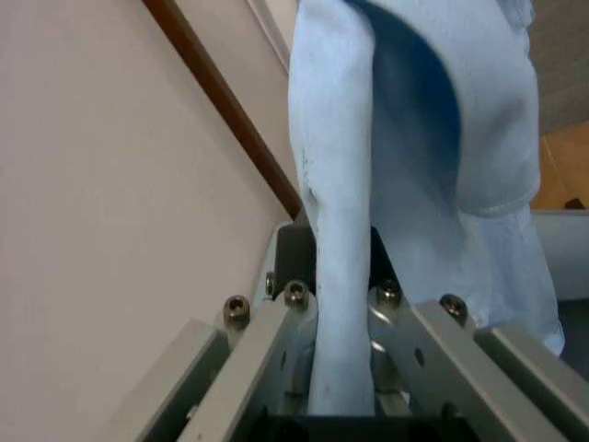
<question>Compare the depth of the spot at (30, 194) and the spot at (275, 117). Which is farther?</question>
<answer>the spot at (275, 117)</answer>
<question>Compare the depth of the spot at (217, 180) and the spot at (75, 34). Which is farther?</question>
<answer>the spot at (217, 180)</answer>
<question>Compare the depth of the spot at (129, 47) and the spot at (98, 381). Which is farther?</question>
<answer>the spot at (129, 47)</answer>
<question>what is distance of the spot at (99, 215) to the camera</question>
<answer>473 mm</answer>
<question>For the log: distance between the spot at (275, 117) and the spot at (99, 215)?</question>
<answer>675 mm</answer>
